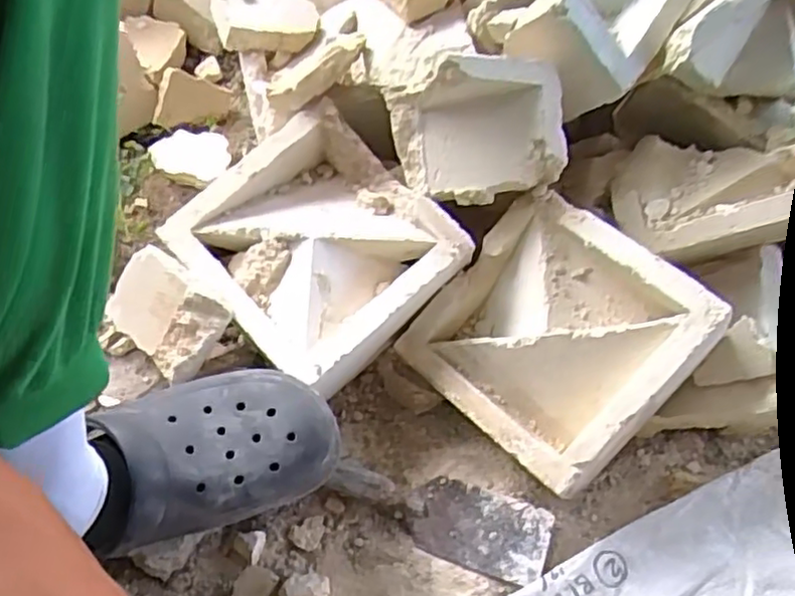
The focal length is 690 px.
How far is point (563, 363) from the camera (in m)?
0.574
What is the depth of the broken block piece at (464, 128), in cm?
57.4
